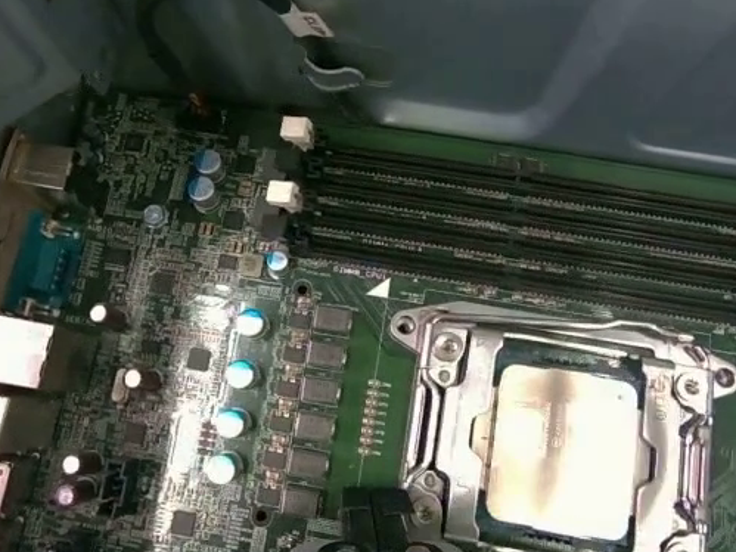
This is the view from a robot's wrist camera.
Query: How far from the camera would you say point (158,527) is (millimetres)?
Result: It's 163 mm away.
Query: In this picture, how far from the camera is the motherboard socket at (432,371) (millimetres)?
Result: Looks like 174 mm.
Query: Guess how far point (599,251) is from the lens. (in millimetres)
Result: The camera is 184 mm from point (599,251).
Query: Depth-wise, which is further back, point (227,346) or point (581,59)?
Result: Point (227,346) is farther.
Query: What's the camera depth reading for the cpu at (559,443) (millimetres)?
Result: The cpu at (559,443) sits about 165 mm away.
Query: Report the point-to-point distance between the cpu at (559,443) and the motherboard socket at (432,371). (in millimetres)
Result: I get 40 mm.
Query: how far away is point (223,357) from the camera in this shot
(in millimetres)
Result: 175 mm, roughly.
